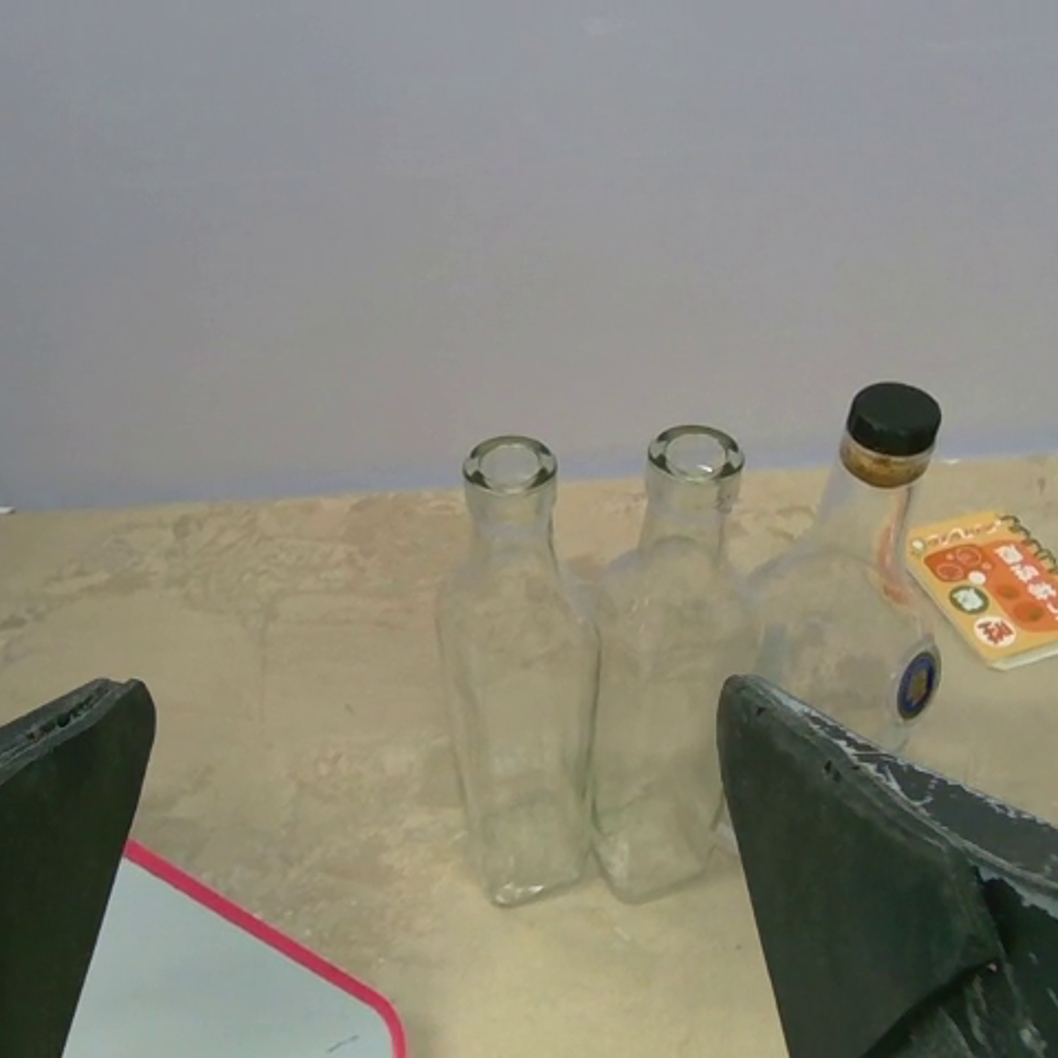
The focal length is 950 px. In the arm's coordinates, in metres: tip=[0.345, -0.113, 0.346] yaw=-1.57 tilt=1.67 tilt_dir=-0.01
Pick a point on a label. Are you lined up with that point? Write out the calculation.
Label: at (915, 688)
Where the gripper would land, going straight down: below the image
Gap right in the image ≈ 0.170 m
Gap up in the image ≈ 0.141 m
Image right, in the arm's axes = (cos(yaw), sin(yaw)) = (cos(-1.57), sin(-1.57)) = (0.001, -1.000)
Image up, in the arm's axes = (-sin(yaw), cos(yaw)) = (1.000, 0.001)
Move = gap right · image right + gap up · image up = 0.170 · (0.001, -1.000) + 0.141 · (1.000, 0.001) = (0.141, -0.170) m
Goal = tip + move = (0.345, -0.113) + (0.141, -0.170) = (0.486, -0.283) m
Length of the move = √(0.141² + (-0.170)²) = 0.221 m
Lined up (within 0.02 m)? 0.221 ≥ 0.02, so no
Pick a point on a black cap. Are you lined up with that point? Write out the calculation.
Black cap: at (895, 408)
Where the gripper would land, going straight down: below the image
Gap right in the image ≈ 0.143 m
Gap up in the image ≈ 0.166 m
Image right, in the arm's axes = (cos(yaw), sin(yaw)) = (cos(-1.57), sin(-1.57)) = (0.001, -1.000)
Image up, in the arm's axes = (-sin(yaw), cos(yaw)) = (1.000, 0.001)
Move = gap right · image right + gap up · image up = 0.143 · (0.001, -1.000) + 0.166 · (1.000, 0.001) = (0.166, -0.143) m
Goal = tip + move = (0.345, -0.113) + (0.166, -0.143) = (0.511, -0.256) m
Length of the move = √(0.166² + (-0.143)²) = 0.219 m
Lined up (within 0.02 m)? 0.219 ≥ 0.02, so no
